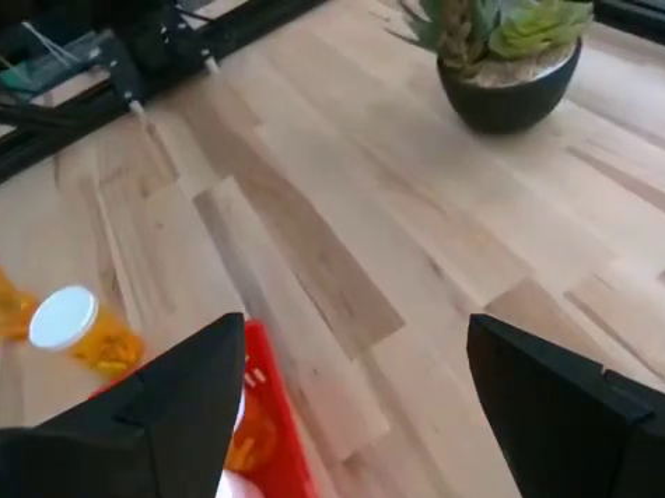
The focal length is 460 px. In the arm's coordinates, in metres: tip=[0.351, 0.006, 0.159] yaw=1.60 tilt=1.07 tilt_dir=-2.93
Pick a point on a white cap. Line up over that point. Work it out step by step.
White cap: pixel (65, 315)
Spot straight below the gripper: (450, 483)
Error right in the image ≈ -0.218 m
Error up in the image ≈ 0.098 m
Image right, in the arm's axes = (cos(yaw), sin(yaw)) = (cos(1.60), sin(1.60)) = (-0.029, 1.000)
Image up, in the arm's axes = (-sin(yaw), cos(yaw)) = (-1.000, -0.029)
Move = error right * image right + error up * image up = -0.218 * (-0.029, 1.000) + 0.098 * (-1.000, -0.029) = (-0.092, -0.221) m
Target = tip + move = (0.351, 0.006) + (-0.092, -0.221) = (0.259, -0.215) m
Length of the move = sqrt((-0.092)^2 + (-0.221)^2) = 0.239 m
Lined up before moving (within 0.02 m)? 0.239 >= 0.02, so no
